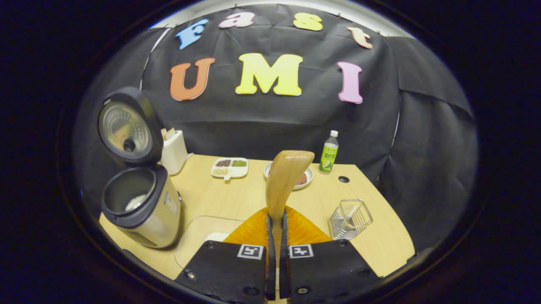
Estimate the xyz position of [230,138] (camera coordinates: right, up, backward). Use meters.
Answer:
(-0.242, 0.105, -0.755)

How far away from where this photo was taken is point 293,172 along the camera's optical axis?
9.7 centimetres

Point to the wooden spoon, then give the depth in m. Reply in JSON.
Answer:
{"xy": [285, 180], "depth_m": 0.099}

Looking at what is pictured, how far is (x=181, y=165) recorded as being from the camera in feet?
1.786

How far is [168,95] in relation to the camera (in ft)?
1.891

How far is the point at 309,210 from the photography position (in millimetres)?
382

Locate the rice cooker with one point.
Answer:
[139, 207]

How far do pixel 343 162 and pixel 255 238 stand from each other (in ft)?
2.942

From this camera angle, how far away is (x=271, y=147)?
781 millimetres

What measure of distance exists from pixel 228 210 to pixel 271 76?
2.447 ft

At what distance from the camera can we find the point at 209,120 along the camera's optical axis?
2.305ft

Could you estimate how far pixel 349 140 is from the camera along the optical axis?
765mm

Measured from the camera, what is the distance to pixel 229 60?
56.2 cm

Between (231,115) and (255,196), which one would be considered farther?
(231,115)

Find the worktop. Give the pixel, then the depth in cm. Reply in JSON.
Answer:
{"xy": [236, 198], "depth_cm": 42.5}

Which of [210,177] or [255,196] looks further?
[210,177]

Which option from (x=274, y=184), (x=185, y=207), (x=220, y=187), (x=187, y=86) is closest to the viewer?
(x=274, y=184)

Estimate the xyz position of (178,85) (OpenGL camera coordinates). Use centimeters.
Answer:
(-57.0, 47.3, -56.2)

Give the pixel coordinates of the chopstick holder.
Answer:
(350, 219)

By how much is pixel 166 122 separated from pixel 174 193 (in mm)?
657

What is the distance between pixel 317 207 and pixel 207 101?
0.790 meters
